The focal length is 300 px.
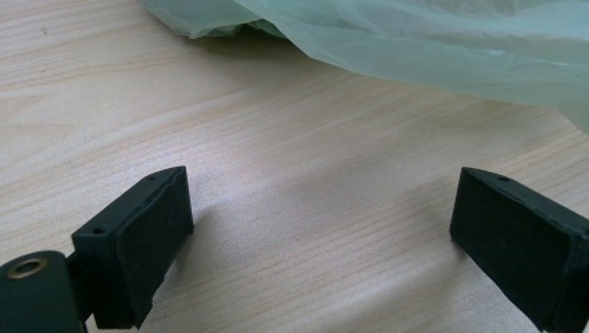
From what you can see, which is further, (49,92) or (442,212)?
(49,92)

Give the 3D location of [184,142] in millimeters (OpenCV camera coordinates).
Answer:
(-44, -10, 119)

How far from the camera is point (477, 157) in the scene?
115mm

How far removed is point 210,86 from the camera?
132mm

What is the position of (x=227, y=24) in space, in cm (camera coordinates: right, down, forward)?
(-2.8, -6.0, 12.6)

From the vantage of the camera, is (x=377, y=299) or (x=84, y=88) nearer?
(x=377, y=299)

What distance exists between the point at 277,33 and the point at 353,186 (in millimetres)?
79

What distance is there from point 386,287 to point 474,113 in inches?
3.20

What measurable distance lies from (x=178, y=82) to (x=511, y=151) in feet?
0.461

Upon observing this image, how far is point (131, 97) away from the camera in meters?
0.129

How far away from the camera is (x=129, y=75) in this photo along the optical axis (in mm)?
135

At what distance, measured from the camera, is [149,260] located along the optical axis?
69 mm

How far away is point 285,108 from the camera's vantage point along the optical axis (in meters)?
0.126

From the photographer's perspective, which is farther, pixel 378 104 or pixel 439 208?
pixel 378 104

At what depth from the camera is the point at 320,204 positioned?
0.351 ft

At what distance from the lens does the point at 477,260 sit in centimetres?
8.1

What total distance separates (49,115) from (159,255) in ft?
0.317

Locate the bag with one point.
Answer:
[417, 42]
